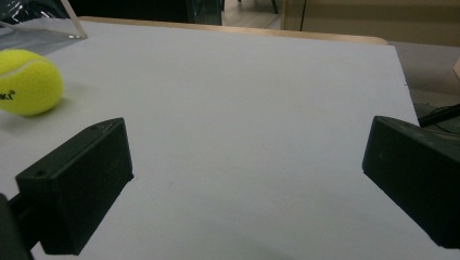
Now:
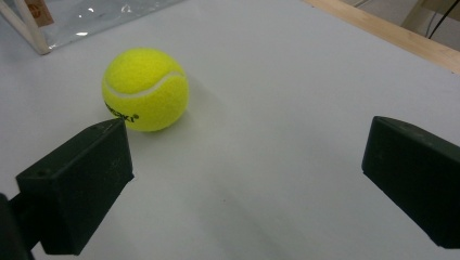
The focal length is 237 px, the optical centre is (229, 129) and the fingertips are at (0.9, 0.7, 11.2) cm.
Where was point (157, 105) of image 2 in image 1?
[28, 80]
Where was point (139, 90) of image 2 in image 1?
[9, 70]
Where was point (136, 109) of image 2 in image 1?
[10, 86]
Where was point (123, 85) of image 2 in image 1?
out of view
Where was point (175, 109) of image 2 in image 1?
[48, 85]
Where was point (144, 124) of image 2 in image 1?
[20, 101]
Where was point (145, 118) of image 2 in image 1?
[21, 92]
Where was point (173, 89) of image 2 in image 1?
[40, 68]
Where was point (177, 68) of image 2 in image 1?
[42, 58]
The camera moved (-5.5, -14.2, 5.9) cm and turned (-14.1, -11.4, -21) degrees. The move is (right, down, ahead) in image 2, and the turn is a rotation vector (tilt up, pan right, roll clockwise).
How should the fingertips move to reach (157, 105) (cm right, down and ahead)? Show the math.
Match in image 1: (28, 80)
Lens distortion: small
With the camera's turn undone = (28, 80) rotated by (14.1, 11.4, 21) degrees = (119, -35)
Shift in y = -35 − 105 = -140 px
Pixels from centre = -35 − 129 = -164 px
Depth = (focal length × move down − pixels from centre × move ahead) ÷ shift = (237 × (-14.2) − (-164) × 5.9) ÷ (-140) = (-3365.4 − (-967.6)) ÷ (-140) = -2397.8 ÷ (-140) = 17.1 cm
Right of the camera = (x − centre x) × depth ÷ focal length = (157 − 229) × 17.1 ÷ 237 = -5.2 cm
Down from the camera = (y − centre y) × depth ÷ focal length = (105 − 129) × 17.1 ÷ 237 = -1.7 cm
Offset = (right, down, depth) − fingertips = (-5.2, -1.7, 17.1) − (0.9, 0.7, 11.2) = (-6.1, -2.4, 5.9) cm
Is that point where the fingertips would close? no
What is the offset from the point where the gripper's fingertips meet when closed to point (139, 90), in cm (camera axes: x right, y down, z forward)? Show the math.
Match in image 1: (9, 70)
Lens distortion: small
With the camera's turn undone = (9, 70) rotated by (14.1, 11.4, 21) degrees = (105, -51)
Shift in y = -51 − 90 = -141 px
Pixels from centre = -51 − 129 = -180 px
Depth = (focal length × move down − pixels from centre × move ahead) ÷ shift = (237 × (-14.2) − (-180) × 5.9) ÷ (-141) = (-3365.4 − (-1062)) ÷ (-141) = -2303.4 ÷ (-141) = 16.3 cm
Right of the camera = (x − centre x) × depth ÷ focal length = (139 − 229) × 16.3 ÷ 237 = -6.2 cm
Down from the camera = (y − centre y) × depth ÷ focal length = (90 − 129) × 16.3 ÷ 237 = -2.7 cm
Offset = (right, down, depth) − fingertips = (-6.2, -2.7, 16.3) − (0.9, 0.7, 11.2) = (-7.1, -3.4, 5.1) cm
Is that point where the fingertips would close? no
